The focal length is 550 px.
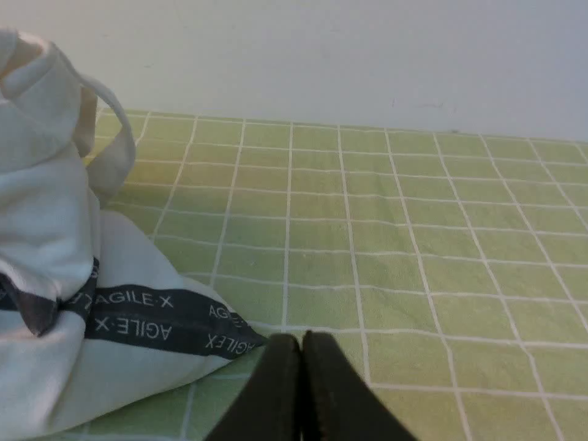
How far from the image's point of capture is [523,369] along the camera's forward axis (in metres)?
0.32

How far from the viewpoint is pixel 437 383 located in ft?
1.00

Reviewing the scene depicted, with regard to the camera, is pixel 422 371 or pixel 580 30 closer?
pixel 422 371

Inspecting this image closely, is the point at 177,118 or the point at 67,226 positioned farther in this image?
the point at 177,118

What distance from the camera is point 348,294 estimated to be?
1.189 feet

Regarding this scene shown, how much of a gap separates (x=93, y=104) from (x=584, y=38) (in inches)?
16.79

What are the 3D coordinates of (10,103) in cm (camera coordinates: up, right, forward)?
(4.4, -10.7, 21.0)

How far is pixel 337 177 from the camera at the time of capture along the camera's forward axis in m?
0.49

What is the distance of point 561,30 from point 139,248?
419 millimetres

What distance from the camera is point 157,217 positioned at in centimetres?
42.6

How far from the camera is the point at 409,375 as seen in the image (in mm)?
308

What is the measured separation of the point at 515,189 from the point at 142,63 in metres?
0.36

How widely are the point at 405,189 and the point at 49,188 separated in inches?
12.44

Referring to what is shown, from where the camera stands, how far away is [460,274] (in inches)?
15.12

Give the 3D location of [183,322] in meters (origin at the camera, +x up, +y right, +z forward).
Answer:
(-0.050, -0.054, 0.270)

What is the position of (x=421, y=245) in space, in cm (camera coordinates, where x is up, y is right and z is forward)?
(-1.9, 9.4, 41.0)

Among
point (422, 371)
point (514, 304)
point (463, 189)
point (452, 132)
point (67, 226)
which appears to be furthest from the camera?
point (452, 132)

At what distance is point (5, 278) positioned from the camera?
215 mm

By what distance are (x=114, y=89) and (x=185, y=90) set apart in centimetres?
7.2

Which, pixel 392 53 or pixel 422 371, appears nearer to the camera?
pixel 422 371

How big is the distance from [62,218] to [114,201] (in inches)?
8.57

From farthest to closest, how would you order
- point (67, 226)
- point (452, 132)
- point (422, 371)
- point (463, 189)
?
point (452, 132), point (463, 189), point (422, 371), point (67, 226)

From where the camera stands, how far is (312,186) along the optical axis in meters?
0.47
